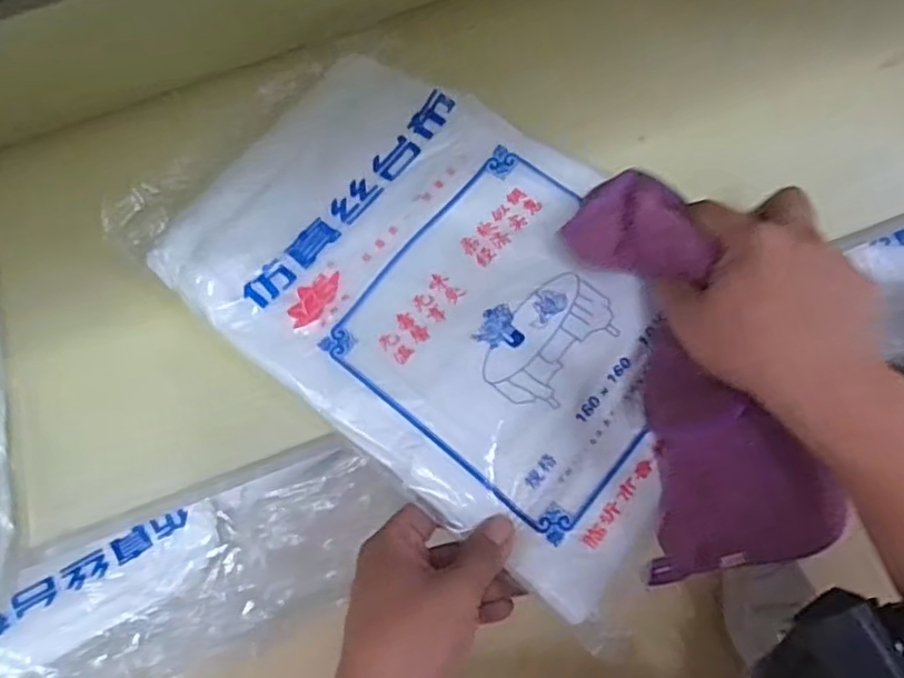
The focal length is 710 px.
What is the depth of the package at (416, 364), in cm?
43.8
